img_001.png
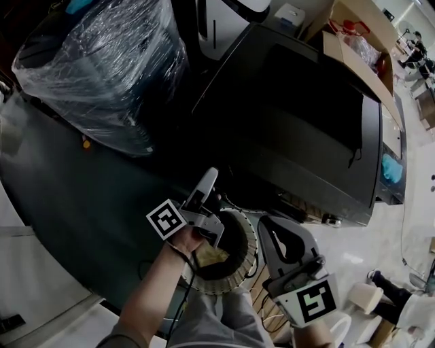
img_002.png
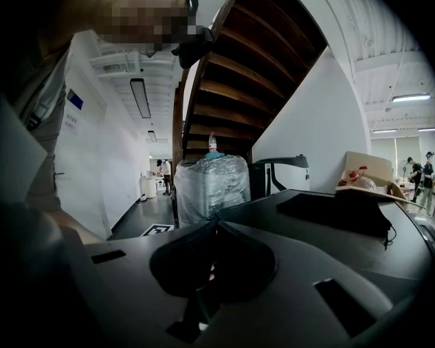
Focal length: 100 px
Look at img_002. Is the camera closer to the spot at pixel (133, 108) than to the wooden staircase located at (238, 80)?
No
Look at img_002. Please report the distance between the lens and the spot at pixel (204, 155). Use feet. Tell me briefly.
Roughly 5.8 feet.
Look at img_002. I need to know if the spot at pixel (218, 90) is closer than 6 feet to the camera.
Yes
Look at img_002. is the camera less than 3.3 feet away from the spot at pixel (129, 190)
No
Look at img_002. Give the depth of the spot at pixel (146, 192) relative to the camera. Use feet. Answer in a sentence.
I'd say 11.4 feet.
